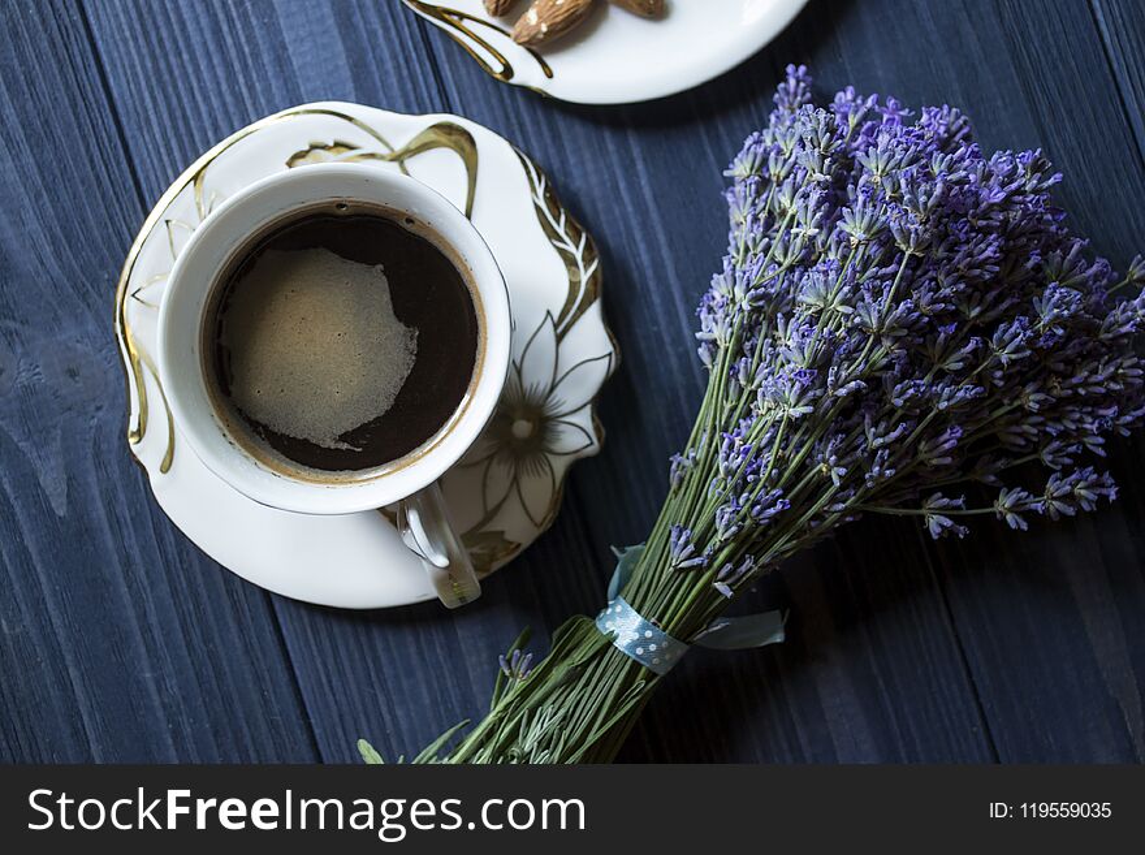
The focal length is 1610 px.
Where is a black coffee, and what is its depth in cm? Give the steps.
Pixel: (341, 339)
Edge pixels: (216, 385), (469, 289)
Span in the image = sqrt((469 - 216)**2 + (385 - 289)**2) = 271 px
Physical span ~ 7.1 cm
Depth = focal length * physical span / span in the image = 1610 * 7.1 / 271 = 42.2 cm
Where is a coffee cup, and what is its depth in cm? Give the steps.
Pixel: (240, 437)
Edge pixels: (251, 188), (454, 605)
Span in the image = sqrt((454 - 251)**2 + (605 - 188)**2) = 464 px
Physical span ~ 11.7 cm
Depth = focal length * physical span / span in the image = 1610 * 11.7 / 464 = 40.6 cm
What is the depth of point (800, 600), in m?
0.462
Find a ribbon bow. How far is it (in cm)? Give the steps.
Pixel: (664, 643)
Edge pixels: (597, 614), (781, 640)
Span in the image = sqrt((781 - 597)**2 + (640 - 614)**2) = 186 px
Physical span ~ 4.9 cm
Depth = focal length * physical span / span in the image = 1610 * 4.9 / 186 = 42.4 cm
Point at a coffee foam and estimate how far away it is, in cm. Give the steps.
Pixel: (316, 345)
Edge pixels: (275, 251), (355, 449)
Span in the image = sqrt((355 - 275)**2 + (449 - 251)**2) = 214 px
Physical span ~ 5.6 cm
Depth = focal length * physical span / span in the image = 1610 * 5.6 / 214 = 42.1 cm
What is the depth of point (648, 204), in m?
0.457
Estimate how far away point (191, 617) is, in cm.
46.1
